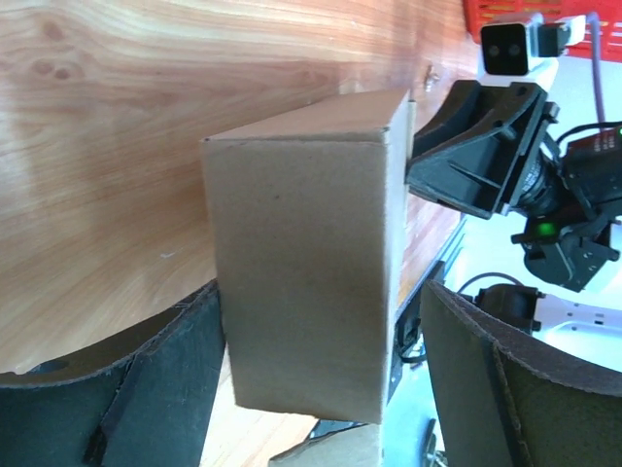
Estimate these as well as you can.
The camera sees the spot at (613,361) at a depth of 0.45 m.
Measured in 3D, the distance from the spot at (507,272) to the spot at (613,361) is 0.38 m.
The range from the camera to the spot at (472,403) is 0.09 m.
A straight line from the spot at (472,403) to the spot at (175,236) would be 0.13 m long.
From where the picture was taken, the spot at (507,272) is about 0.82 m away.
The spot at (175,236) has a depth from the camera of 0.18 m.
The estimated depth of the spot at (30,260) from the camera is 0.13 m.
